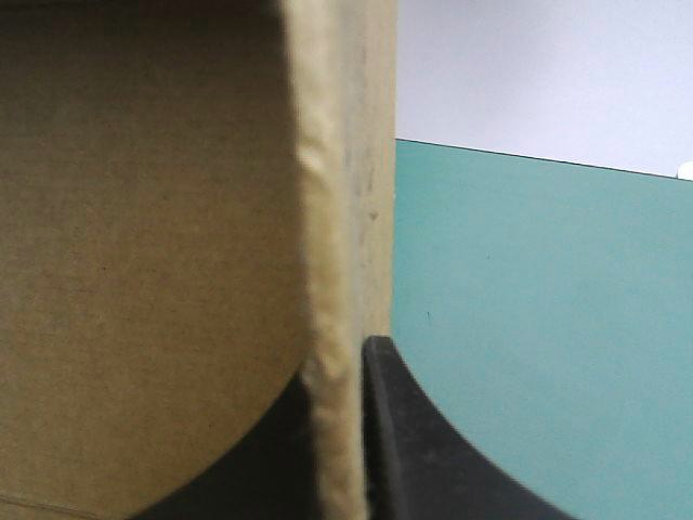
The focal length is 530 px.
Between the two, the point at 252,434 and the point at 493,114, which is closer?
the point at 252,434

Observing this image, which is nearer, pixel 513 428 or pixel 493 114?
pixel 513 428

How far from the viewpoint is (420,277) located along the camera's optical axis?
0.546 metres

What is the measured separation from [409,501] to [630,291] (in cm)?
52.0

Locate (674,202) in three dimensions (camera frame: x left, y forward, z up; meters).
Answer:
(-0.339, 0.558, 0.034)

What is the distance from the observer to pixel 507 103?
66.5cm

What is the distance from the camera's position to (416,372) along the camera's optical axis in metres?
0.494

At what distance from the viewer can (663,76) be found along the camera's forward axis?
2.145ft

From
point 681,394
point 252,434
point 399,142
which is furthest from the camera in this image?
point 399,142

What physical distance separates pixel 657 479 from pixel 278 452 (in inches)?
18.23

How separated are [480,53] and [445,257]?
321 mm

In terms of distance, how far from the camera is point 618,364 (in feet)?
1.563

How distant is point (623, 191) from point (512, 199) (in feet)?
0.372

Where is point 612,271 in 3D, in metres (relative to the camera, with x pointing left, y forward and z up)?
(-0.260, 0.524, -0.036)

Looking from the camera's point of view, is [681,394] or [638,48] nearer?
[681,394]

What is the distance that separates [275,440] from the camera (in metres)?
0.078

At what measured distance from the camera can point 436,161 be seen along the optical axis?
62.6 centimetres

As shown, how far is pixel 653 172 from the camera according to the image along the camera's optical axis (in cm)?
58.4

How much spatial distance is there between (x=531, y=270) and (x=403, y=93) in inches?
11.58

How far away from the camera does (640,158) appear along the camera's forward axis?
59.5 cm

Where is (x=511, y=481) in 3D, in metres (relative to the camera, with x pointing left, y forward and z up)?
(-0.021, 0.069, -0.031)

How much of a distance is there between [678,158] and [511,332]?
0.283 metres

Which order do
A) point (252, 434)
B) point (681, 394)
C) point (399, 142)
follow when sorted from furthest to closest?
point (399, 142)
point (681, 394)
point (252, 434)
